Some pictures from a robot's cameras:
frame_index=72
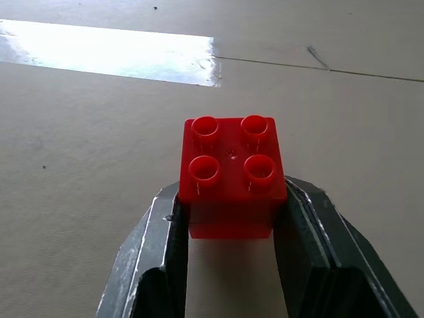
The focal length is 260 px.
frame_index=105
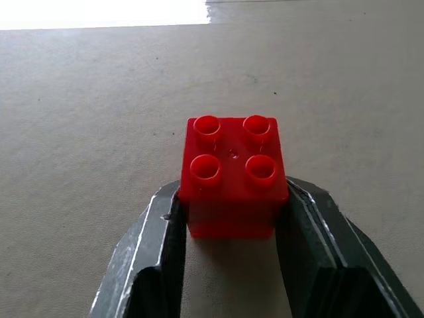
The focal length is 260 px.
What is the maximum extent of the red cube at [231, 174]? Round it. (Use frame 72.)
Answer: 0.04 m
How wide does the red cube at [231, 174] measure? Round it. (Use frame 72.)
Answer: 0.03 m
